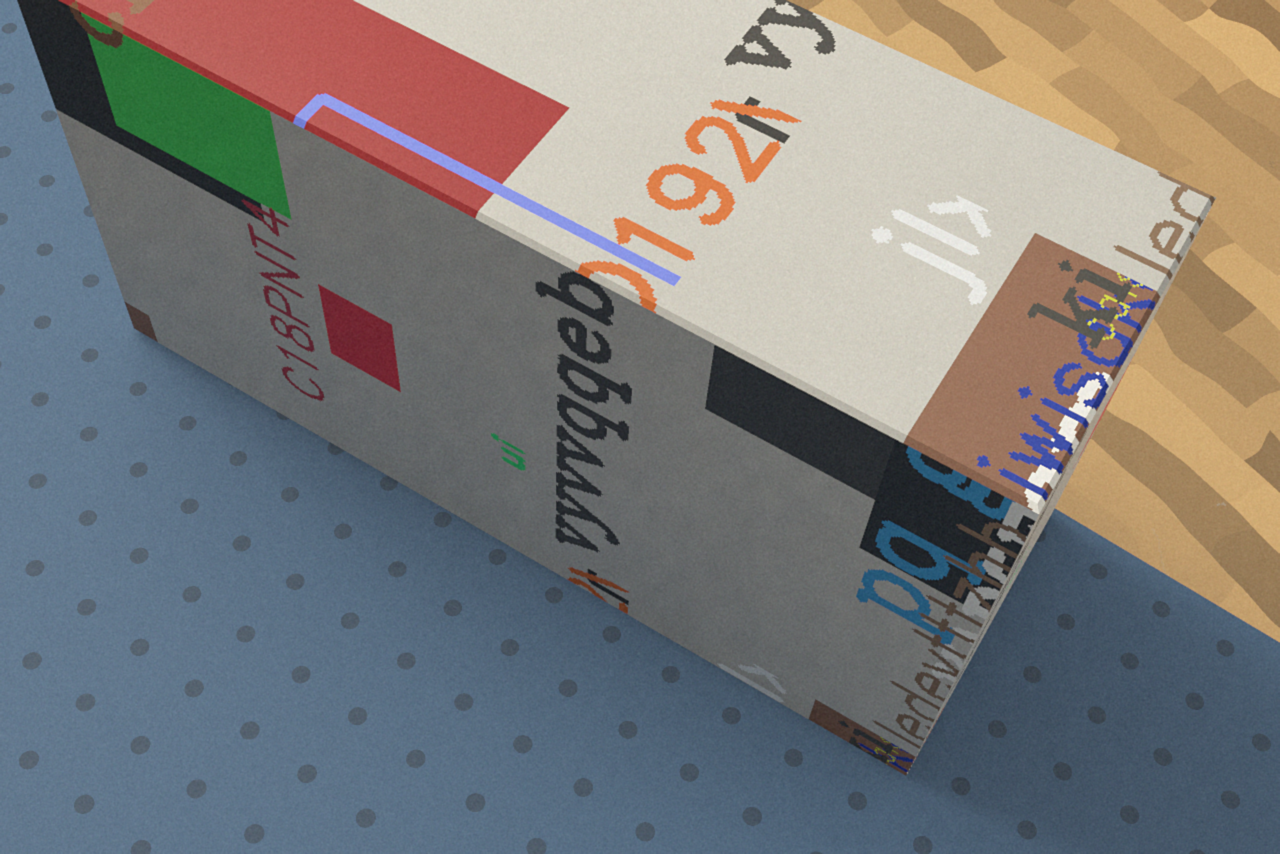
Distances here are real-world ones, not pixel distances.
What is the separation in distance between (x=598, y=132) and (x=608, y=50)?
0.02 m

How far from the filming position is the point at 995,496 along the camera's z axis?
210mm

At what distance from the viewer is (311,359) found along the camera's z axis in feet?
0.96

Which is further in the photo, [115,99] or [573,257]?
[115,99]

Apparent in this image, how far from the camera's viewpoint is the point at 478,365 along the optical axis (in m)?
0.26

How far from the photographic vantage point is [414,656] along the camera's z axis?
0.29 metres

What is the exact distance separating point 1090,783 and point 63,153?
241 mm

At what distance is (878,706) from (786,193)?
0.292 feet

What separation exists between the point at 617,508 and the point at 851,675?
4.6 centimetres

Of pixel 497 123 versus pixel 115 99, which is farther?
pixel 115 99

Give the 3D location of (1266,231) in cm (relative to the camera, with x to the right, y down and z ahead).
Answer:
(13.4, -4.2, 35.6)

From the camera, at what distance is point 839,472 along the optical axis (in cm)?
22.6

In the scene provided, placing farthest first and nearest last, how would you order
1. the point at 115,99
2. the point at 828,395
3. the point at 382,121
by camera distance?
1. the point at 115,99
2. the point at 382,121
3. the point at 828,395

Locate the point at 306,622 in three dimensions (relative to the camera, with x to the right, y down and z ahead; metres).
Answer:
(-0.059, 0.035, 0.296)

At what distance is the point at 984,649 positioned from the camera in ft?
0.98

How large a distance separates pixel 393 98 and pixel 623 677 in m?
0.11

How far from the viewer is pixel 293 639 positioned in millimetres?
294

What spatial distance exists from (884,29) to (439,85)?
171 millimetres

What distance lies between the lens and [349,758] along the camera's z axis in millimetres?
283

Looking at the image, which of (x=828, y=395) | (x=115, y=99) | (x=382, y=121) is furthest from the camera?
(x=115, y=99)

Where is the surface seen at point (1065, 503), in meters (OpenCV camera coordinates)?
(0.081, 0.015, 0.317)

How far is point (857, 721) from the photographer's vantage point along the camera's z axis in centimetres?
28.0
